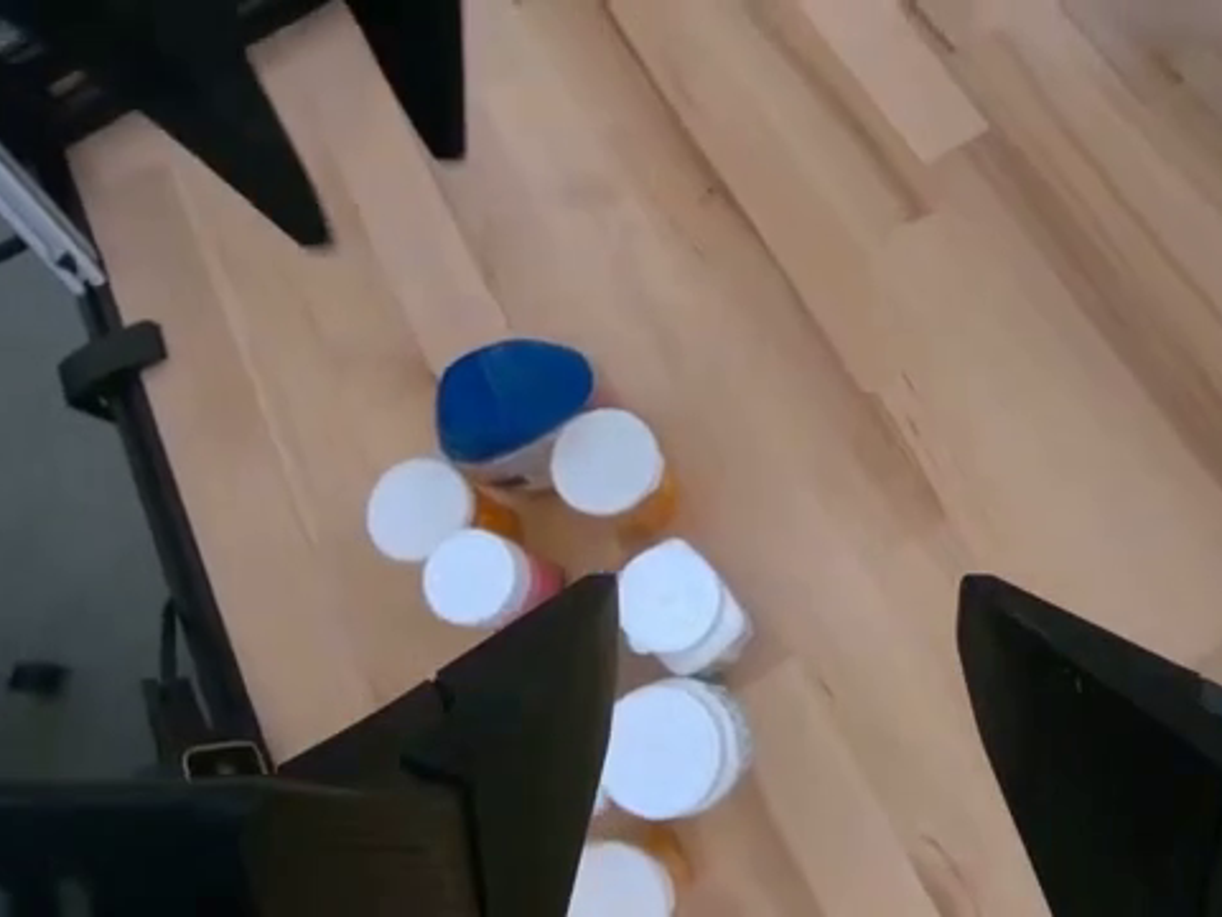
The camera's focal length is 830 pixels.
1. How far does the blue cap located at column 512, row 390 extend at its longest?
Tip to tip, the blue cap located at column 512, row 390 measures about 6.7 centimeters.
2. Next, the distance between the blue cap located at column 512, row 390 and the white cap located at column 604, row 454.
distance from the blue cap located at column 512, row 390 to the white cap located at column 604, row 454 is roughly 4.5 centimeters
3. Before I do anything, I need to know how wide the white cap located at column 604, row 454 is.
The true width of the white cap located at column 604, row 454 is 4.6 centimeters.
4. From this photo, how wide is the blue cap located at column 512, row 390?
The real width of the blue cap located at column 512, row 390 is roughly 4.1 centimeters.
